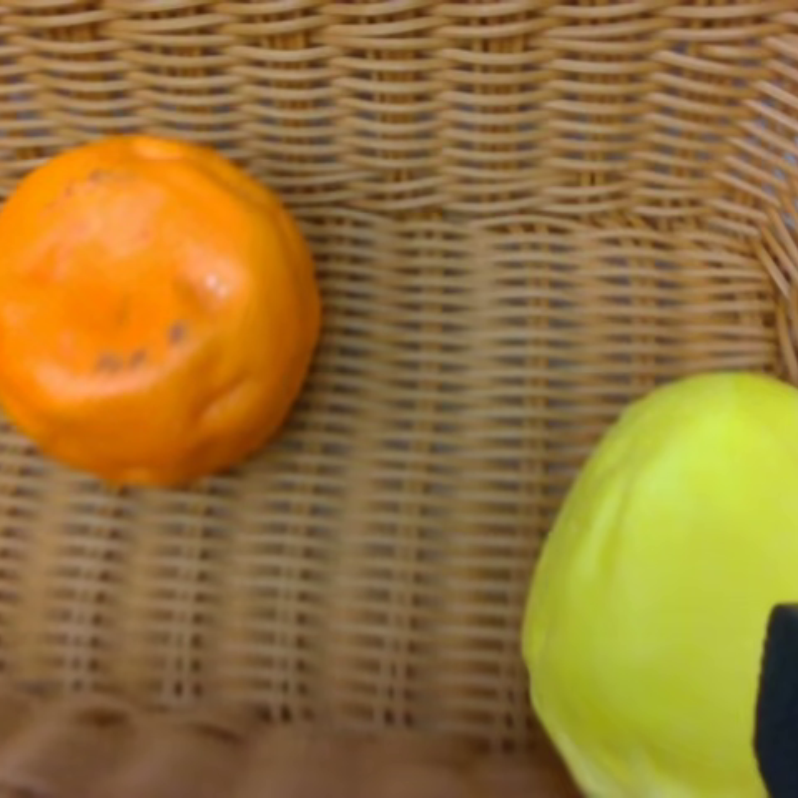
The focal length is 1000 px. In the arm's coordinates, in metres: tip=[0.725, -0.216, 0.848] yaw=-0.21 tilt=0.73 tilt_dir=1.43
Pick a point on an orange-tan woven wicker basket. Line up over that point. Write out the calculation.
Orange-tan woven wicker basket: at (574, 203)
Where the gripper would land: (384, 706)
Offset right in the image ≈ 0.050 m
Offset up in the image ≈ 0.120 m
Image right, in the arm's axes = (cos(yaw), sin(yaw)) = (cos(-0.21), sin(-0.21)) = (0.978, -0.208)
Image up, in the arm's axes = (-sin(yaw), cos(yaw)) = (0.208, 0.978)
Move = offset right × image right + offset up × image up = 0.050 × (0.978, -0.208) + 0.120 × (0.208, 0.978) = (0.074, 0.107) m
Target = tip + move = (0.725, -0.216) + (0.074, 0.107) = (0.799, -0.109) m
Length of the move = √(0.074² + 0.107²) = 0.130 m
Lined up before the move (within 0.02 m)? 0.130 ≥ 0.02, so no
